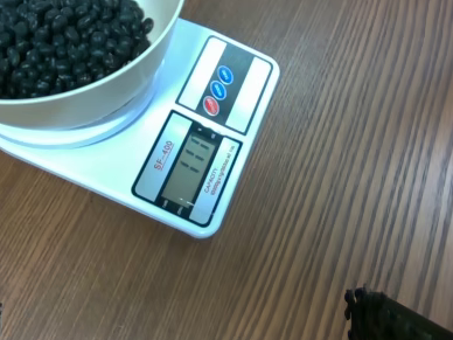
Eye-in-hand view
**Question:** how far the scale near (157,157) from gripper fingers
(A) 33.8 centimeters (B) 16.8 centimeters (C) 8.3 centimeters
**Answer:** B

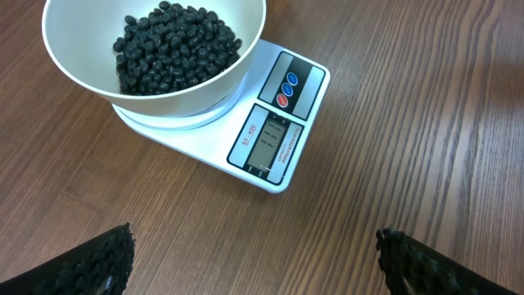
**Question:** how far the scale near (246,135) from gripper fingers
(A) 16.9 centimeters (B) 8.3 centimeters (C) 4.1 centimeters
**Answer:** A

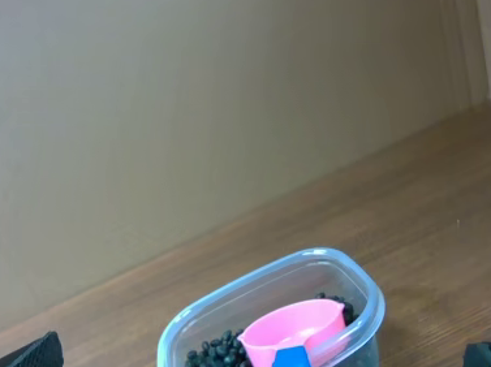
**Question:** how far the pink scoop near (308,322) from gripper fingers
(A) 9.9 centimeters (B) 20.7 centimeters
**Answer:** B

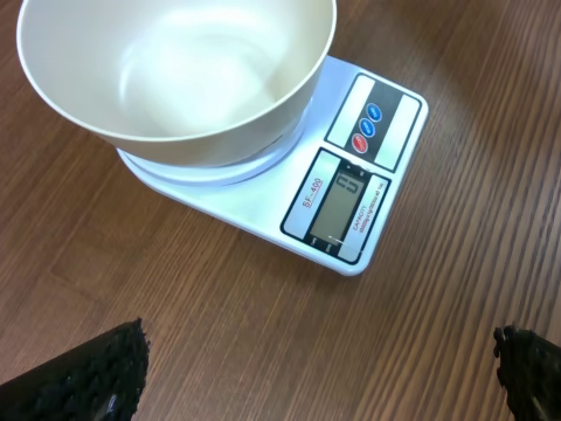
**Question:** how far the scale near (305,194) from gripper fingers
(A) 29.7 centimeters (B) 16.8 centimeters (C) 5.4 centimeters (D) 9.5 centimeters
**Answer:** B

